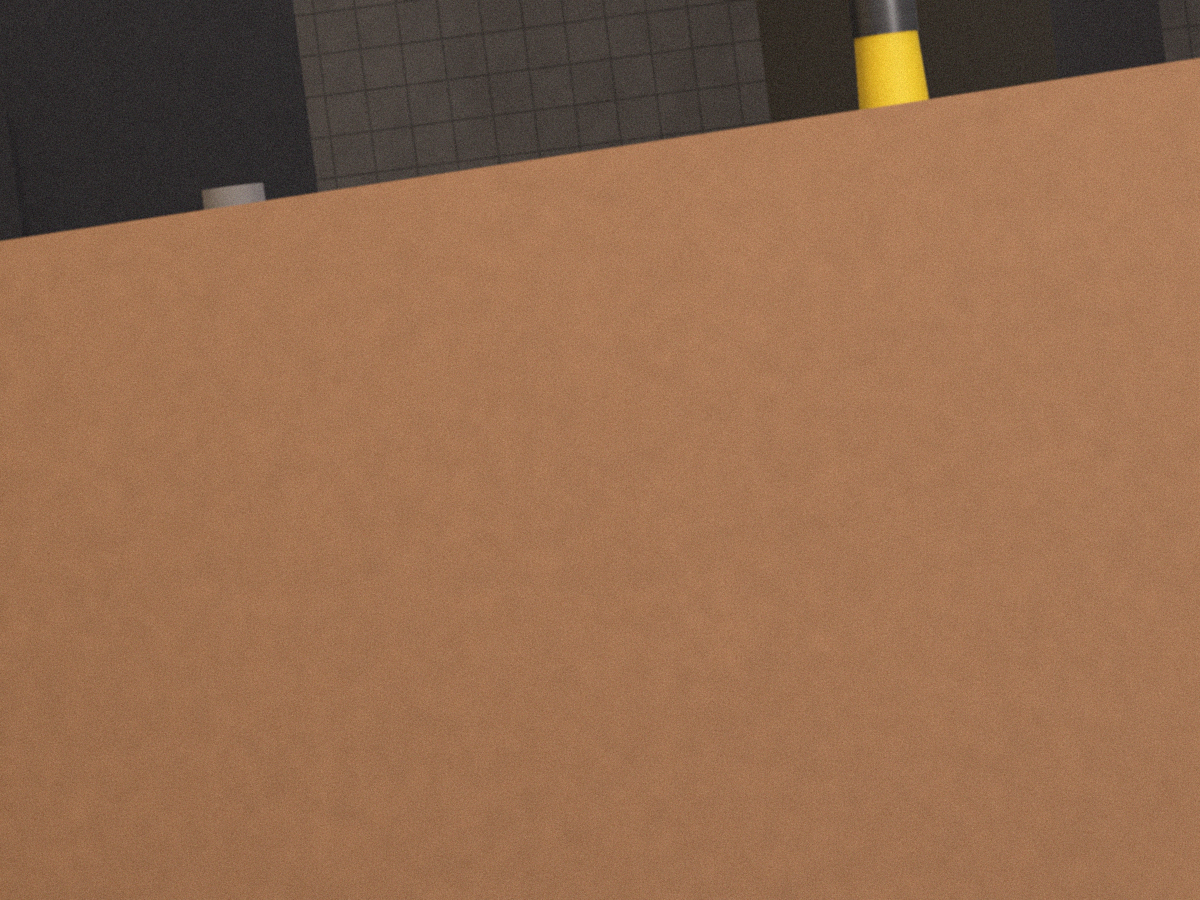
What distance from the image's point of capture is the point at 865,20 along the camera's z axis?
1.521 meters

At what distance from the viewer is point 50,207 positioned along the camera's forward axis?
77.98 inches

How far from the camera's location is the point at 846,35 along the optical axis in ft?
10.844

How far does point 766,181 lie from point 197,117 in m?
1.059

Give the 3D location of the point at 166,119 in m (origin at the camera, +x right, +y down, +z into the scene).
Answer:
(-0.262, -0.200, 2.059)

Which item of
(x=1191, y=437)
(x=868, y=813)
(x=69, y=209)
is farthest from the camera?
(x=69, y=209)

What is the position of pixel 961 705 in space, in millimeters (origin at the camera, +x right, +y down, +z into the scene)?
(111, 78, 1045)

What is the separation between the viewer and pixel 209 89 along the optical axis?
2.089 metres

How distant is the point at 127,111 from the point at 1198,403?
1169 millimetres

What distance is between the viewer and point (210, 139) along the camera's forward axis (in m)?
2.087

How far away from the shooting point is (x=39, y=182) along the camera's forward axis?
6.481ft

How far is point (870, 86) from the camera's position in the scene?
5.000 ft

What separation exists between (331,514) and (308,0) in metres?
3.183

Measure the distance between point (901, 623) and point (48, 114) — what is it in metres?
1.046

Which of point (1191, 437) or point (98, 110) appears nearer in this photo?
point (1191, 437)

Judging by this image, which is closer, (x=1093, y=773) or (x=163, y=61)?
(x=1093, y=773)

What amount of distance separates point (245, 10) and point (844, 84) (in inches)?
50.57

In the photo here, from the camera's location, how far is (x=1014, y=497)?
102.1 centimetres

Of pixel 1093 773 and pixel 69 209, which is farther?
pixel 69 209

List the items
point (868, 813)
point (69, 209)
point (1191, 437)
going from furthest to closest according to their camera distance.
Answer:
point (69, 209) → point (868, 813) → point (1191, 437)

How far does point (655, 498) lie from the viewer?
112.0 centimetres

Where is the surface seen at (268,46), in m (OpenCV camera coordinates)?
(-0.207, -0.253, 2.132)

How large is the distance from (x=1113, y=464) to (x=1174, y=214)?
3.03 inches
